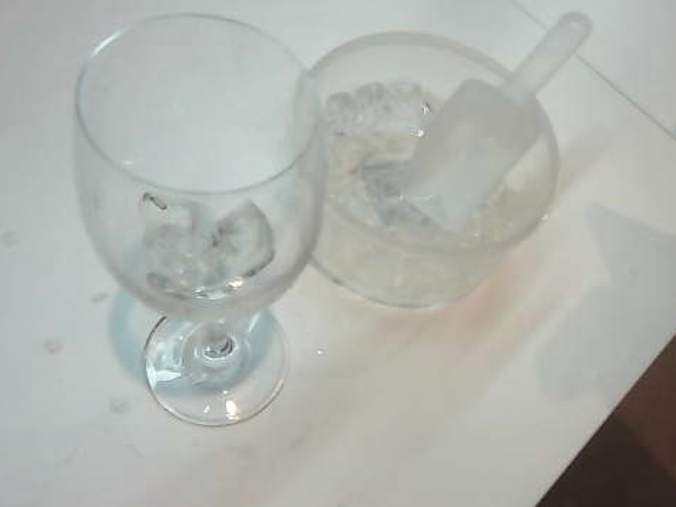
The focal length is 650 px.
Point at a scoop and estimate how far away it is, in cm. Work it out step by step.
Location: (486, 128)
Edges: (463, 82), (534, 139)
Size in the image = √((534 - 463)² + (139 - 82)²) = 91 px
Actual size ≈ 5.8 cm
Distance = focal length · actual size / size in the image = 650 · 5.8 / 91 = 41.4 cm
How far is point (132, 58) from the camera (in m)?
0.186
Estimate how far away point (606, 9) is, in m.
0.564
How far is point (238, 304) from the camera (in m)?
0.214
